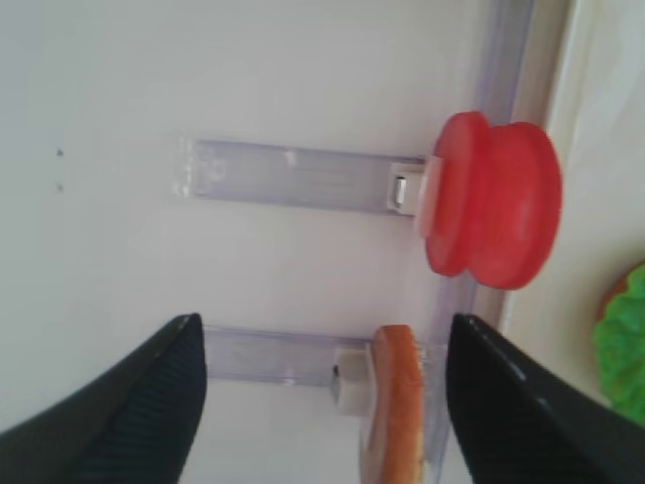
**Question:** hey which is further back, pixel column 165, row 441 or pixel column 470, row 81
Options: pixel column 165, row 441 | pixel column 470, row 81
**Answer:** pixel column 470, row 81

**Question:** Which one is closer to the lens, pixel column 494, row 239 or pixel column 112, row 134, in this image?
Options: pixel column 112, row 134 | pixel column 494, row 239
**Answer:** pixel column 494, row 239

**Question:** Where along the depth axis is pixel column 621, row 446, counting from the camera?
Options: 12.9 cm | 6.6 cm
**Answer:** 6.6 cm

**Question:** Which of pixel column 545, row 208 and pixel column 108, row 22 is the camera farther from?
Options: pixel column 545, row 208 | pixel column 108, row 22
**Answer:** pixel column 108, row 22

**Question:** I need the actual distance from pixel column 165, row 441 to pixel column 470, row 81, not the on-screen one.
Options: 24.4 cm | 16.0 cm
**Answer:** 24.4 cm

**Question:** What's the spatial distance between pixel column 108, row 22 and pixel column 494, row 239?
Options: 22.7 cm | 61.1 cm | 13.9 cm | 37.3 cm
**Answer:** 22.7 cm

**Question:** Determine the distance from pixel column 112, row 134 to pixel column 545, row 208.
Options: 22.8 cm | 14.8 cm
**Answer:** 22.8 cm

